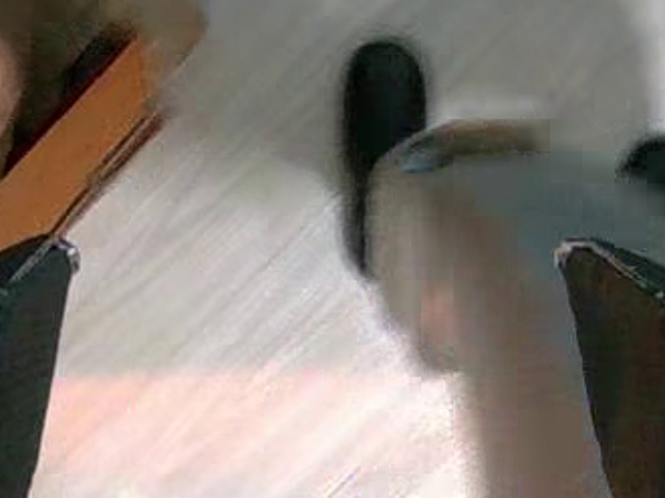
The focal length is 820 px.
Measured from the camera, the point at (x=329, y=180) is 0.66 m away.
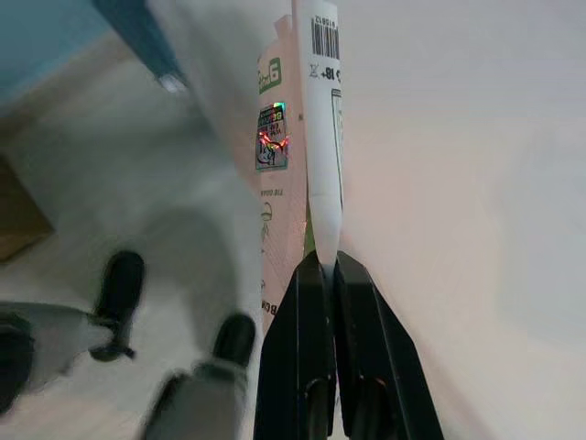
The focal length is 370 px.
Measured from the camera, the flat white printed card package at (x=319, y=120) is 0.10 m away.
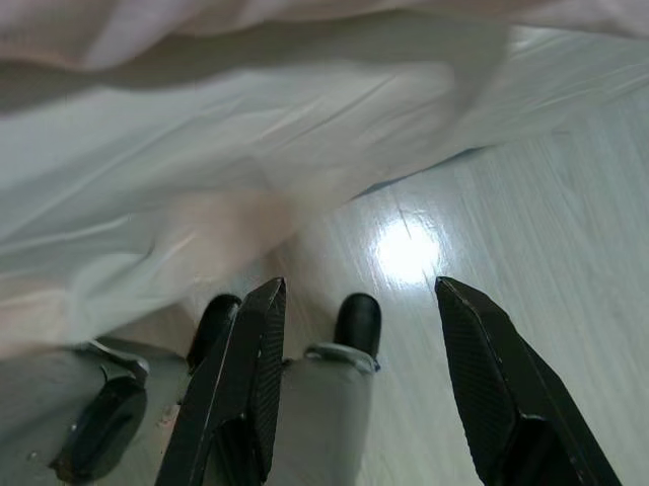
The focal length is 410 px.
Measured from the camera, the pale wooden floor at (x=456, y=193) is 0.65 m away.
